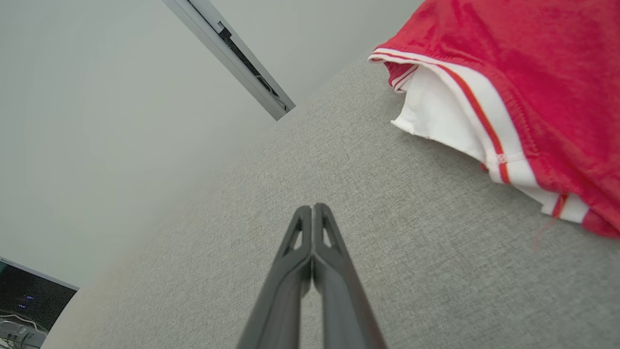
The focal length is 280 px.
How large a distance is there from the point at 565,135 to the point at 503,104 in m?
0.03

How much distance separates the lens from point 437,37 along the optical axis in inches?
7.27

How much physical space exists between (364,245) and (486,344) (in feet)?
0.25

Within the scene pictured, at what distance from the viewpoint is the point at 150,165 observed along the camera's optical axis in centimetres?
65.8

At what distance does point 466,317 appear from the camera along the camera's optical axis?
122 mm

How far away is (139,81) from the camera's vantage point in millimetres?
533

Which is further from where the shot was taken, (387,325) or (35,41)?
(35,41)

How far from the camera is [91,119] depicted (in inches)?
22.00

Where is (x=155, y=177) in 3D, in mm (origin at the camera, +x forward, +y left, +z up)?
(685, 392, -8)

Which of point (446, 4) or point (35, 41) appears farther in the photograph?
point (35, 41)

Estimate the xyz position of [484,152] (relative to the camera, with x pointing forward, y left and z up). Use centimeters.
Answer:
(14.4, -9.2, 1.1)

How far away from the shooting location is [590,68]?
0.383 feet

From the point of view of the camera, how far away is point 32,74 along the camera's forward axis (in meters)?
0.47

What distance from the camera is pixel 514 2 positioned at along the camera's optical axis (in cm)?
14.5

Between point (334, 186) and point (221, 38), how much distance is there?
0.46 m

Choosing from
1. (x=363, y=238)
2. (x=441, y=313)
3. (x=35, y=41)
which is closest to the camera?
(x=441, y=313)

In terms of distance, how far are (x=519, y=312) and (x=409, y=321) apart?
47 millimetres

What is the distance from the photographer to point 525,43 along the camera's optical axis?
0.14m

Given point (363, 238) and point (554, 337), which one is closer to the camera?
point (554, 337)

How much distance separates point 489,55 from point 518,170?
0.07 m

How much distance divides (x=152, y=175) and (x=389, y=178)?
66.3 cm

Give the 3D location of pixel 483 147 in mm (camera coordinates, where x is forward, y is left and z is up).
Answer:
(141, -90, 14)

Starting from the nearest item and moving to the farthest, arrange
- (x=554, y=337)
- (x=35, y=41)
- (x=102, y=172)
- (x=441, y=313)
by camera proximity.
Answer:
(x=554, y=337) < (x=441, y=313) < (x=35, y=41) < (x=102, y=172)
